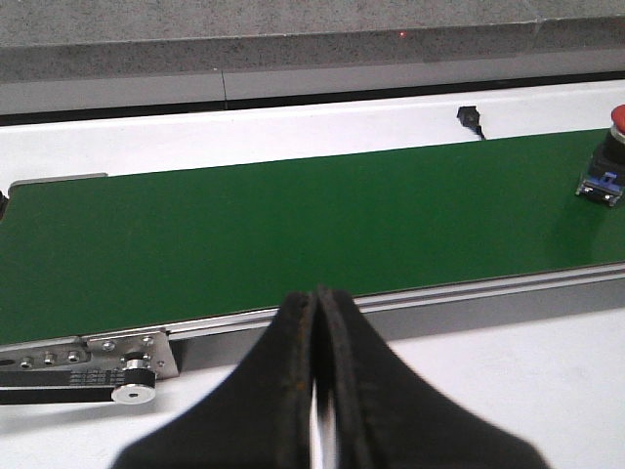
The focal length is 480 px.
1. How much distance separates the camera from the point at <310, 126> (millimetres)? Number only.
569
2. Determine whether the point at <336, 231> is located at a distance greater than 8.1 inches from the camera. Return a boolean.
true
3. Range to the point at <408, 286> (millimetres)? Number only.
337
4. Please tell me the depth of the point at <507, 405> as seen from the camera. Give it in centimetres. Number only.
35.2
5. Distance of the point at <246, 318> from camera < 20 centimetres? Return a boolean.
false
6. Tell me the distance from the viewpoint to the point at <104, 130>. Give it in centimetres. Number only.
55.4
